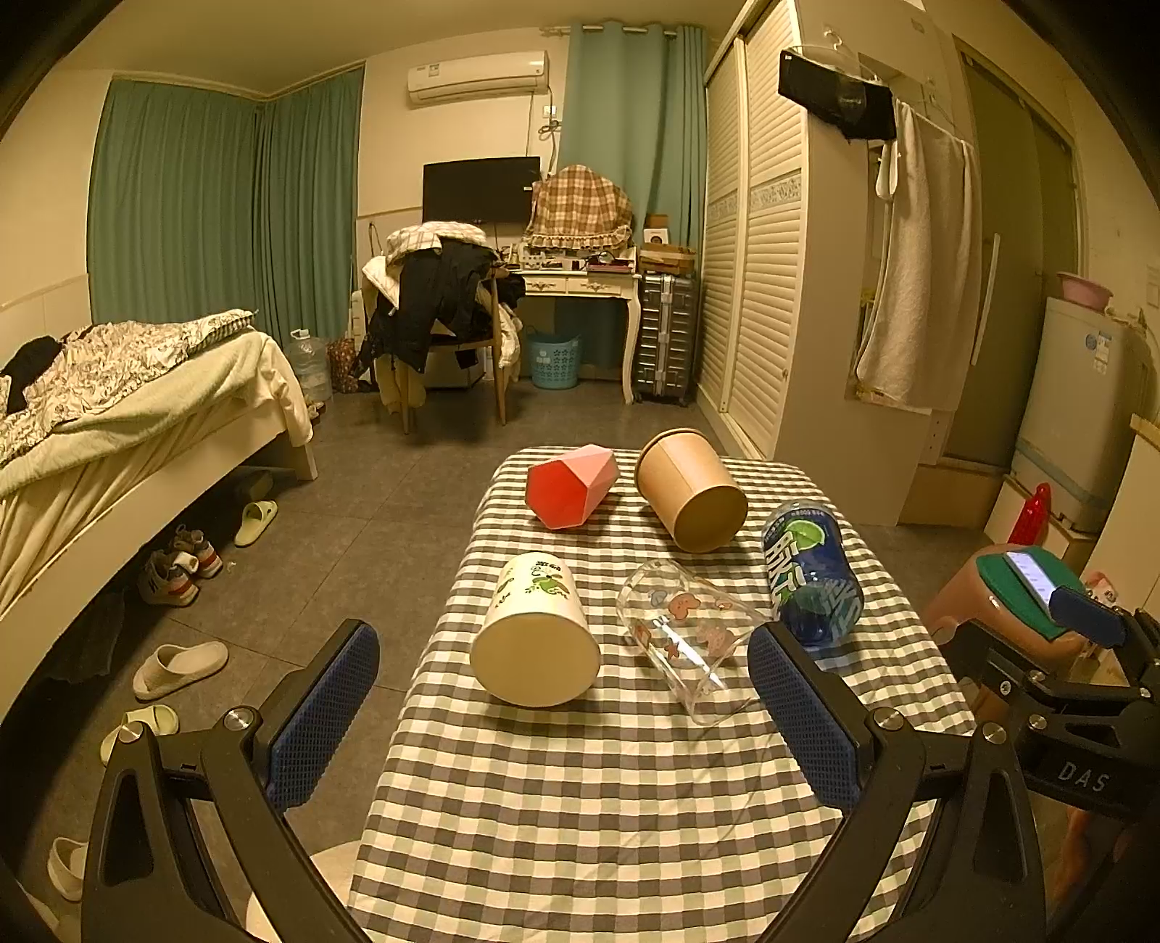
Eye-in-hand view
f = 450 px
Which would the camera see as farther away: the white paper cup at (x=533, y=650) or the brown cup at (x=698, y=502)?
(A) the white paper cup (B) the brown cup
(B) the brown cup
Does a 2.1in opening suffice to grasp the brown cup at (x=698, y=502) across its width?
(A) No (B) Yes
(A) No
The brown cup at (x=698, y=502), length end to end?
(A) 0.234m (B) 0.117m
(B) 0.117m
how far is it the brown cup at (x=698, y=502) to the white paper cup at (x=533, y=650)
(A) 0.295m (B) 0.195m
(B) 0.195m
